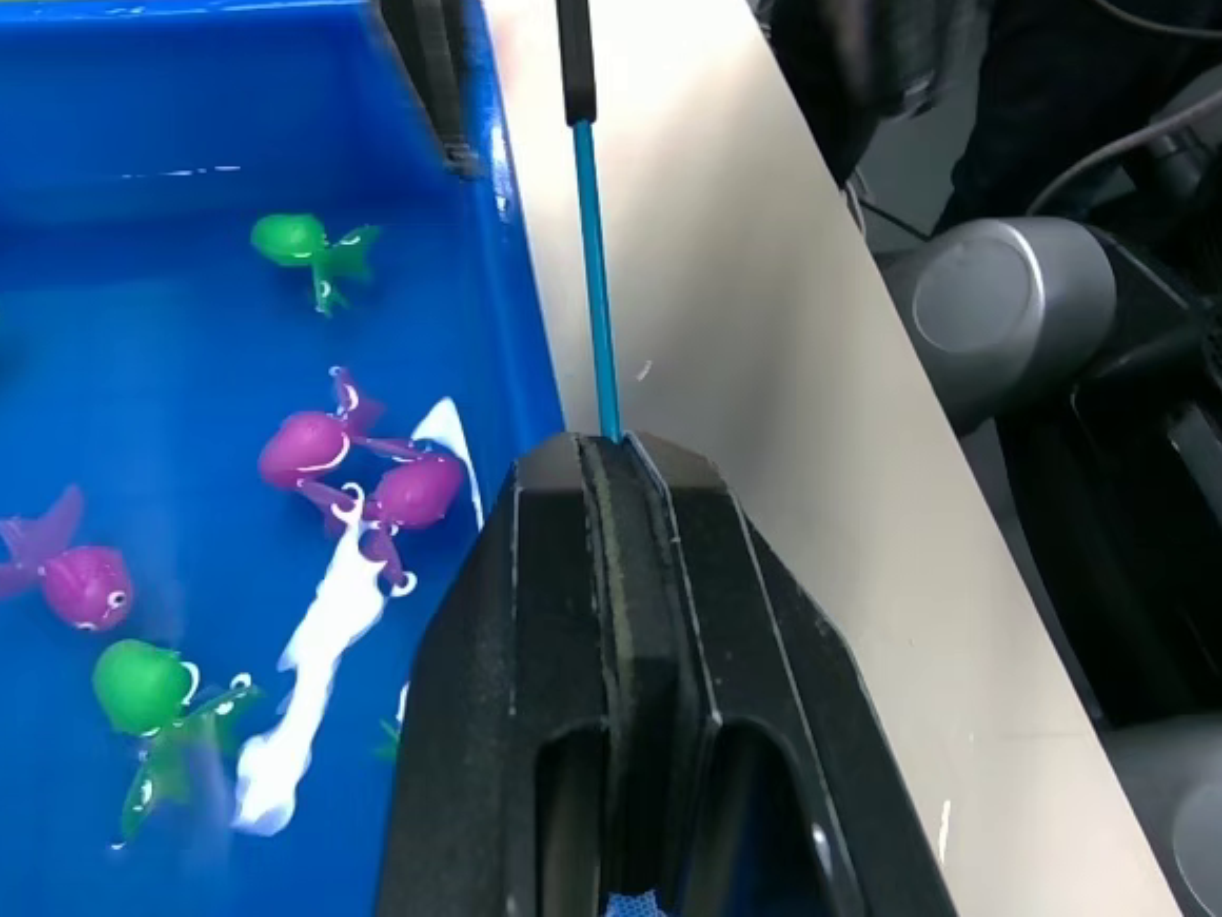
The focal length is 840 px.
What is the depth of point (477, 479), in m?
0.215
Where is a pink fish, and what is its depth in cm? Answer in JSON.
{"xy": [85, 580], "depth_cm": 18.5}
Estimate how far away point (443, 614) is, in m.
0.066
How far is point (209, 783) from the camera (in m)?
0.178
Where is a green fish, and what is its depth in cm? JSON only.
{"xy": [291, 241], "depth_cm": 23.0}
